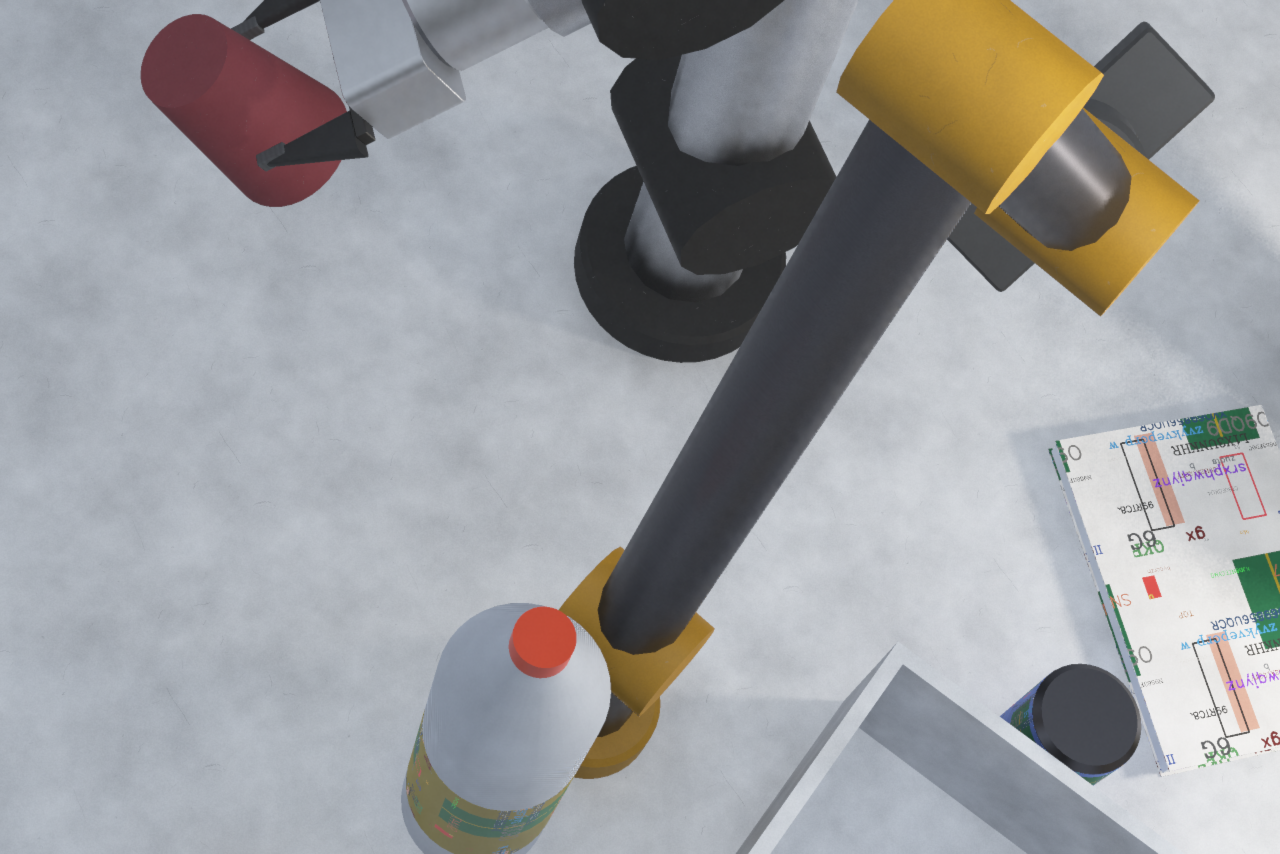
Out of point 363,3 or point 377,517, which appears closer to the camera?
point 363,3

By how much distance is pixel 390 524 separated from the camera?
1324 millimetres

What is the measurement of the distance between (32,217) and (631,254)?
38.7 centimetres

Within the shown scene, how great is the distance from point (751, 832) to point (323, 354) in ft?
1.33

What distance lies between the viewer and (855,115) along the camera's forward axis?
4.955 ft

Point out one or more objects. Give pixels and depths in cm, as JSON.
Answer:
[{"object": "cup", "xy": [238, 105], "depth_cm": 99.8}]

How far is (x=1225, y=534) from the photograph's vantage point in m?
1.41

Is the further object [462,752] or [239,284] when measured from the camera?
[239,284]

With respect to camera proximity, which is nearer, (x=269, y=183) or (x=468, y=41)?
(x=468, y=41)

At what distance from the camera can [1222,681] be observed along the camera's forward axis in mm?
1364

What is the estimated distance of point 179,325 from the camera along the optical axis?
53.27 inches

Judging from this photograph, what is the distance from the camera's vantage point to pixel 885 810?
1302 mm

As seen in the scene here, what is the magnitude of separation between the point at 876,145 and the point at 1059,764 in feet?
1.82

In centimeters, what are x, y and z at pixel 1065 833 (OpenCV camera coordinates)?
(25.1, 24.0, 125.1)

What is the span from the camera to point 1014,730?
3.975ft

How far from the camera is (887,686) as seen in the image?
1.25 m

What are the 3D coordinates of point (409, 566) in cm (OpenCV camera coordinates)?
(-14.3, 8.7, 131.5)

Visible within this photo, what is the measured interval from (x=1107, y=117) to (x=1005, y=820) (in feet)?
1.68
